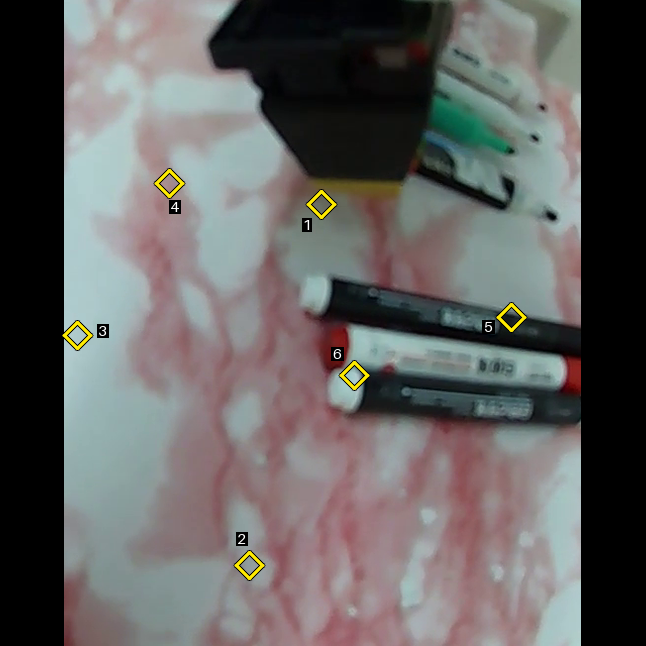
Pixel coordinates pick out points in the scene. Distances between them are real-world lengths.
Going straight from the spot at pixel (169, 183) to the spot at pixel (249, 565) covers 15.1 cm.
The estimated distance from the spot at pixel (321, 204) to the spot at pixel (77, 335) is 12.0 cm.
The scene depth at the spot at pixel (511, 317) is 27.0 cm.
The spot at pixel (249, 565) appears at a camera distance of 20.1 cm.
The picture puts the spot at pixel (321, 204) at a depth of 28.2 cm.
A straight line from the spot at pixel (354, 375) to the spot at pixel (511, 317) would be 8.0 cm long.
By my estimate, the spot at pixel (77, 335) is 21.5 cm from the camera.
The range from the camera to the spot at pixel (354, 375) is 23.2 cm.
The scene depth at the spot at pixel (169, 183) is 25.8 cm.
